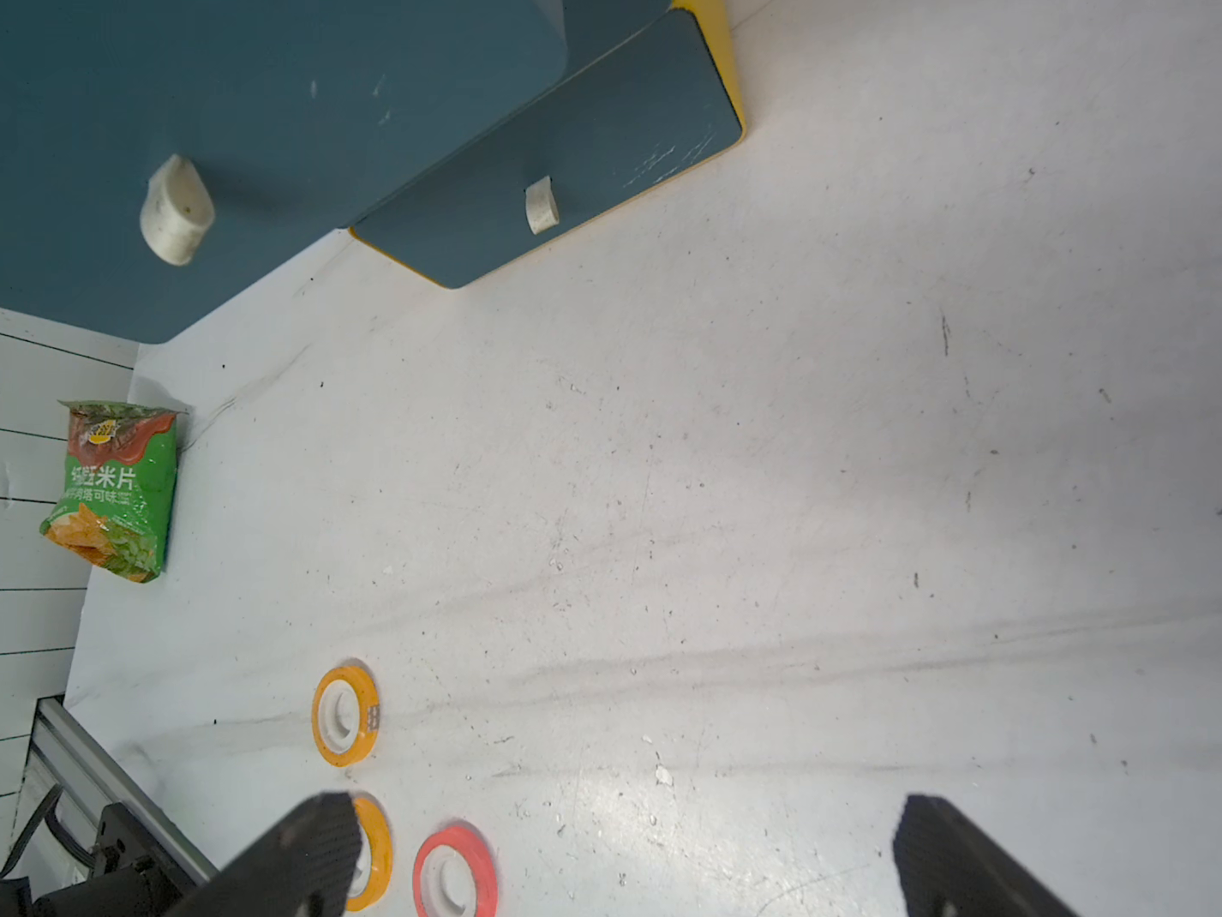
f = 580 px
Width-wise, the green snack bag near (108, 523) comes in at 3.8 inches.
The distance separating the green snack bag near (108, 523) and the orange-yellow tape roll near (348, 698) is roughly 12.1 inches.
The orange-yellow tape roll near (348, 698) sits 14.1 inches from the camera.
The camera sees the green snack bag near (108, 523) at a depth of 19.0 inches.
